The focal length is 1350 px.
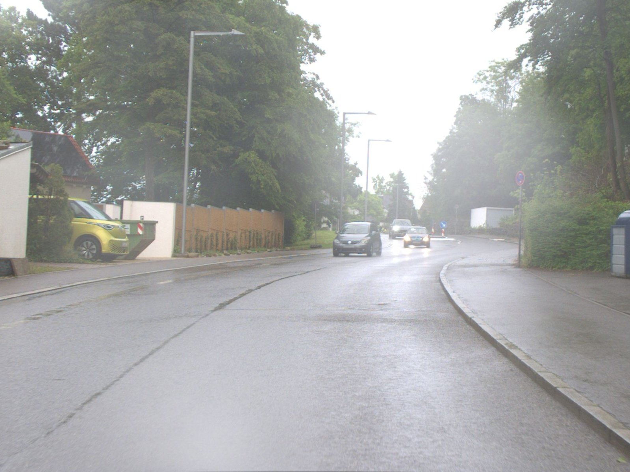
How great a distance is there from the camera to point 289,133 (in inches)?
2560

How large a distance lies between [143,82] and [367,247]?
14.6 metres

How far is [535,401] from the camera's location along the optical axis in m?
11.2

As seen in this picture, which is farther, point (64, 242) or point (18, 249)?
point (64, 242)

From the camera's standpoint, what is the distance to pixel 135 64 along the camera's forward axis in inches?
2616

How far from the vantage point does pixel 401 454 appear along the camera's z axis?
8681 mm

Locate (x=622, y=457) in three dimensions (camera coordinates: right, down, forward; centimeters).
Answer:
(195, 140, 860)

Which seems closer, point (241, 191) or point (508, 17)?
point (508, 17)

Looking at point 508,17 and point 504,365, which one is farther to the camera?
point 508,17

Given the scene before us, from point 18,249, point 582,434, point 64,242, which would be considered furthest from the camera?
point 64,242

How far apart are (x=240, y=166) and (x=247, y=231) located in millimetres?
13707

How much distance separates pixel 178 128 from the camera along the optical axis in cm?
5886

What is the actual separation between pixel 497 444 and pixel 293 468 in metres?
1.70

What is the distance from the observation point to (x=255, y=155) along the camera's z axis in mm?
64032

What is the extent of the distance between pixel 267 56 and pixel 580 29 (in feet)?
80.9

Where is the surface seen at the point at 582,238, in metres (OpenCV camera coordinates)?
(7.54, 0.09, 38.13)

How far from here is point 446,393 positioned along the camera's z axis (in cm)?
1162

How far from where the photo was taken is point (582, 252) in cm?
3830

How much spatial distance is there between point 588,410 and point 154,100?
176ft

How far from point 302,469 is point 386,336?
881 cm

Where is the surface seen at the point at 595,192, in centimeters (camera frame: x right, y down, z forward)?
(970, -150, 4675)

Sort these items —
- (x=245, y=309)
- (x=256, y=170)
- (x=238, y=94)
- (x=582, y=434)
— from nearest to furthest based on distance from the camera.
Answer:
(x=582, y=434)
(x=245, y=309)
(x=238, y=94)
(x=256, y=170)

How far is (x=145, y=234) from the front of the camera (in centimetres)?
4200
